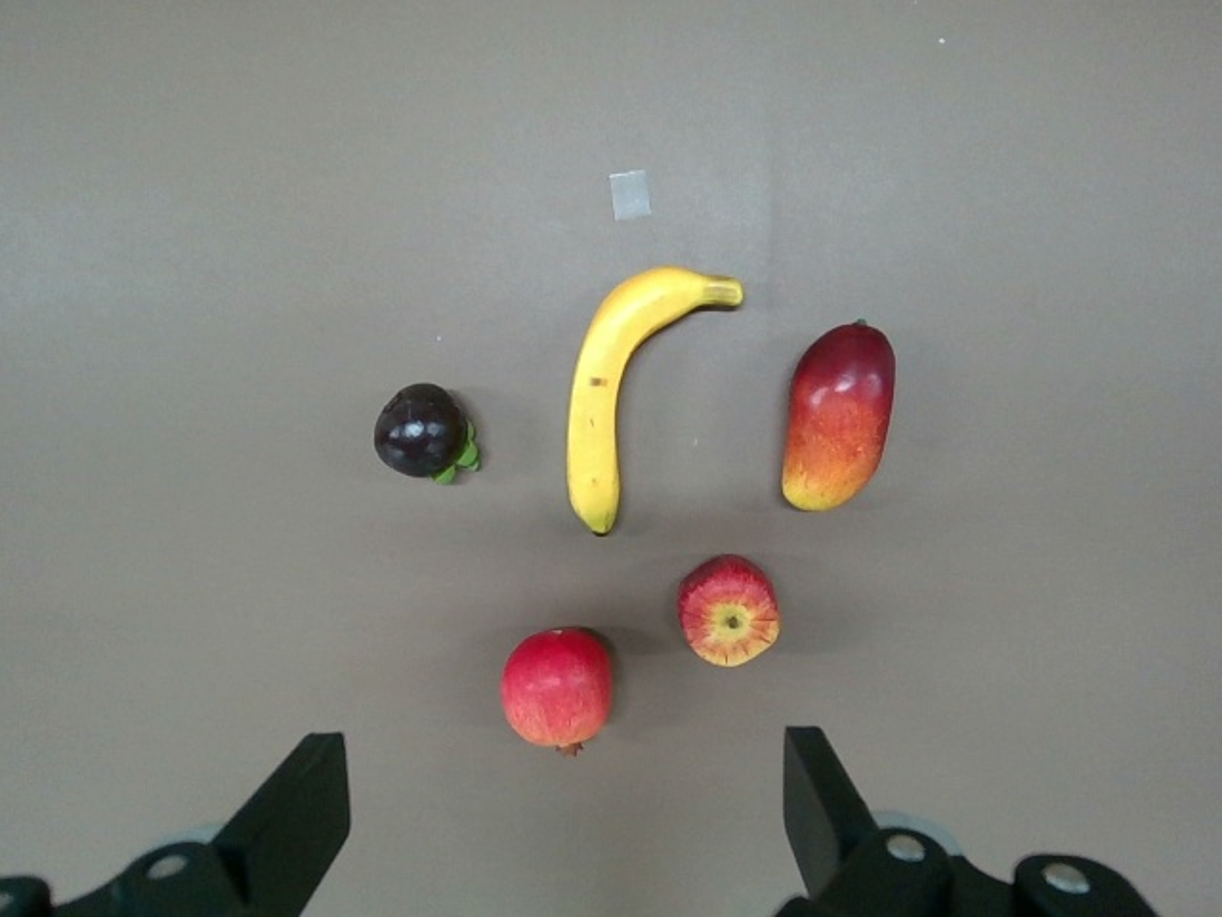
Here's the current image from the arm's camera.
Operator: Using the usual image convention with the origin at the top-left corner, which has a smaller row index: the dark purple fruit near (422, 434) or the apple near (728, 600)?
Robot: the dark purple fruit
Operator: Which image half, right or left, should the arm drop a lid in so it is on the other side from the dark purple fruit near (422, 434)?
Robot: right
Operator: To wedge a folded napkin into the gap between the banana and the red mango, which side of the red mango should it go against, from the camera's view: right or left?
Robot: left
Operator: Discarding the one that sits lower in the picture, which of the apple or the red mango is kept?
Robot: the red mango
Operator: To protect a centred gripper from the red mango, on which side should a bumper pad go, left or right?
Robot: right
Operator: Answer false or true: the dark purple fruit near (422, 434) is to the right of the apple.
Robot: false
